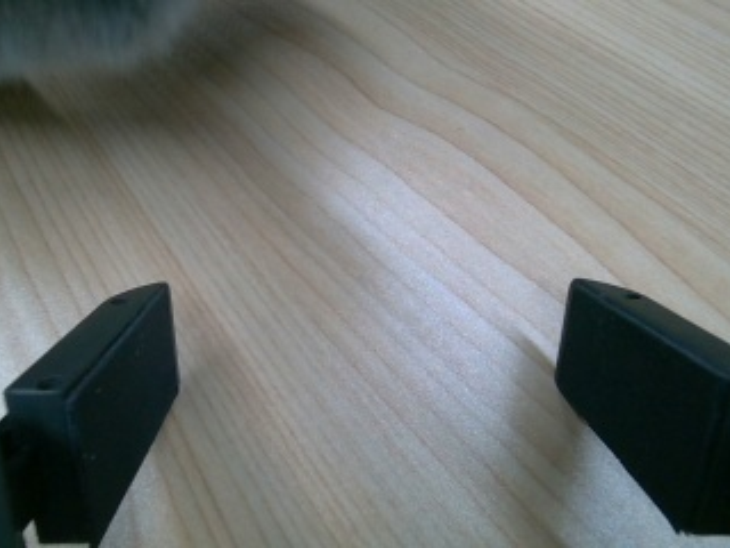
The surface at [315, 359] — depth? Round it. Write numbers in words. Ten centimetres.
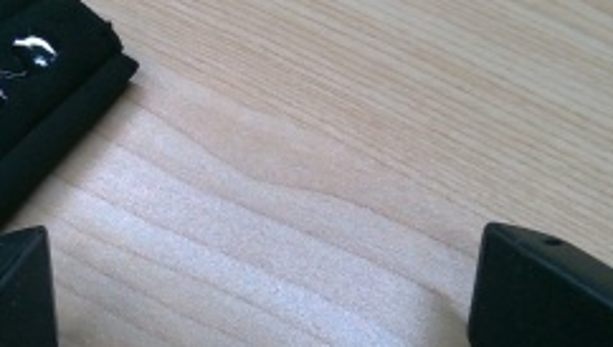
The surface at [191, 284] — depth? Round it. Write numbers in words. Eleven centimetres.
